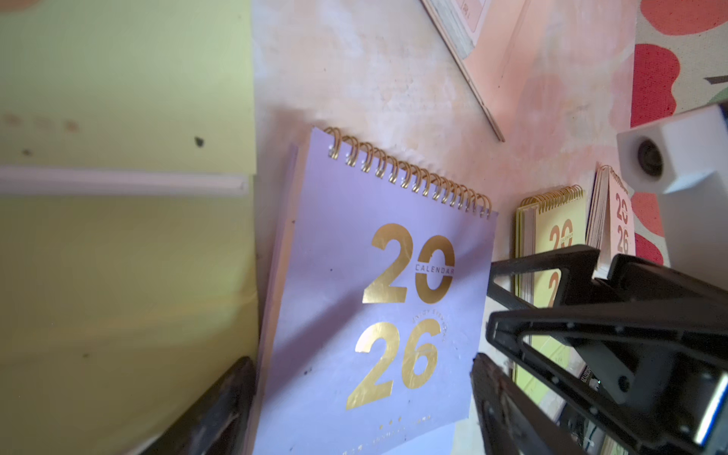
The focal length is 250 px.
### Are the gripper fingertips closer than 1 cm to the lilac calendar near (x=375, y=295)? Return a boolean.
false

